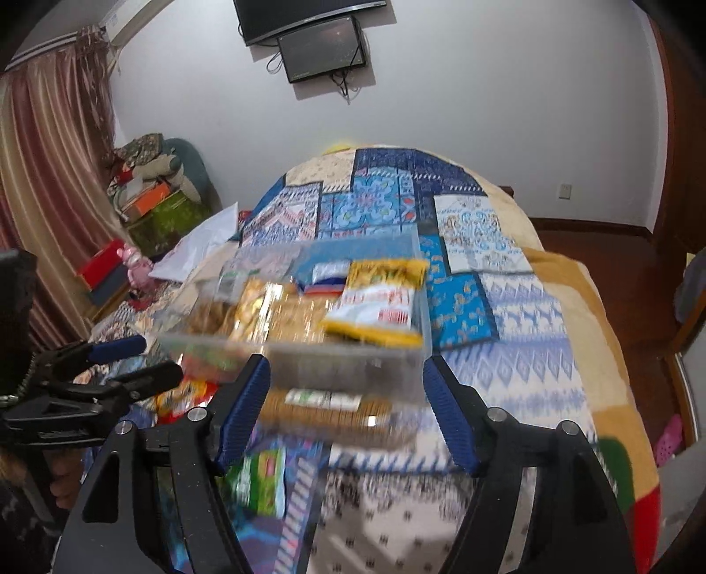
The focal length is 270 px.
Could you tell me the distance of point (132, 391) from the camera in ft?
0.368

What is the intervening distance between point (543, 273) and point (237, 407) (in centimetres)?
36.1

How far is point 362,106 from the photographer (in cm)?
111.8

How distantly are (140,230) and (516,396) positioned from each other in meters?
1.878

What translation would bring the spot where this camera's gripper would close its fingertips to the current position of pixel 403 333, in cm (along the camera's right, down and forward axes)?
(3.5, -1.2, 3.9)

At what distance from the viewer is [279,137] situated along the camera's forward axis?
1.308m

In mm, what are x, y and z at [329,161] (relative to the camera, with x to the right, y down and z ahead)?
(-37, -317, 603)

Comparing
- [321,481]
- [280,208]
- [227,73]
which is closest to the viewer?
[321,481]

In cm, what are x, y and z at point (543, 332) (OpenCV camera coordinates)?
(18.9, 3.7, 20.9)

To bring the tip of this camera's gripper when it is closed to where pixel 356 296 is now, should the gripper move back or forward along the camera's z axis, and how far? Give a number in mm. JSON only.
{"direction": "forward", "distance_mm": 66}

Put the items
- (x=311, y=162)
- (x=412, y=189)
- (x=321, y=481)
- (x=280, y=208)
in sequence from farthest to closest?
(x=311, y=162) → (x=280, y=208) → (x=412, y=189) → (x=321, y=481)

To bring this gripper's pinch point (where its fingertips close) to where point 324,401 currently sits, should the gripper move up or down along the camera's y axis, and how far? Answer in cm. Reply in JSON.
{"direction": "down", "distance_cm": 4.4}

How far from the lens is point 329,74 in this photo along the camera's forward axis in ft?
3.321

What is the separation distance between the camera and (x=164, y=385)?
0.134 m

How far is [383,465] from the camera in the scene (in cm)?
16.9

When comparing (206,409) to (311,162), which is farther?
(311,162)

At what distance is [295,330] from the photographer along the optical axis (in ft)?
0.623

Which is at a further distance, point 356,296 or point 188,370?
point 188,370

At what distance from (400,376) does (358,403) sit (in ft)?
0.121

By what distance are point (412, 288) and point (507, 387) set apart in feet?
0.380

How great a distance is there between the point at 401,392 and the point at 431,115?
4.391ft

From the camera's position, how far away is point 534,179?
1124 millimetres

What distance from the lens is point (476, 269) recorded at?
0.311m

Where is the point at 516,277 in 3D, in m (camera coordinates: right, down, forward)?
(0.208, -0.019, 0.284)

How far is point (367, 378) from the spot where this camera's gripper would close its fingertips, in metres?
0.063

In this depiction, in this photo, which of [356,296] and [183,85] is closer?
[356,296]

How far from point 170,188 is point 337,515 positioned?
181.0 cm
